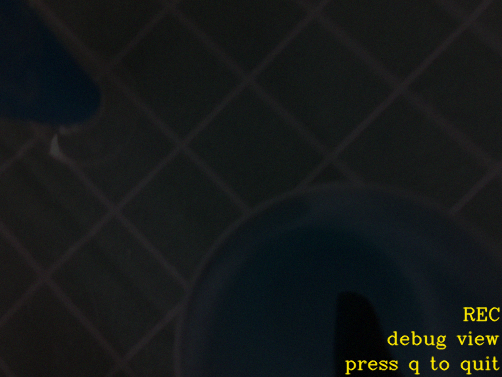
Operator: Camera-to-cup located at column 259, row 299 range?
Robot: around 7.2 in
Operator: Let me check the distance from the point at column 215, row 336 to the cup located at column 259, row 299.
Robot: around 0.9 in
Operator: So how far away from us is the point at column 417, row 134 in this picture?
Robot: around 7.9 in
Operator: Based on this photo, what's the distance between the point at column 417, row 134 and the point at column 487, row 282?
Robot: around 2.6 in
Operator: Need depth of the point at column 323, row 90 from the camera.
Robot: around 8.2 in
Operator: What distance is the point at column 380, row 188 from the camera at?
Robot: around 7.8 in
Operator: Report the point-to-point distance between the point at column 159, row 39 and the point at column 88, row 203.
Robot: around 3.2 in
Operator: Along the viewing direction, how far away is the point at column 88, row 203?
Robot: around 8.3 in
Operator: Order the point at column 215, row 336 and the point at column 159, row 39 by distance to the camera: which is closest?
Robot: the point at column 215, row 336
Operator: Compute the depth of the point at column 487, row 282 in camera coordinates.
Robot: around 6.8 in
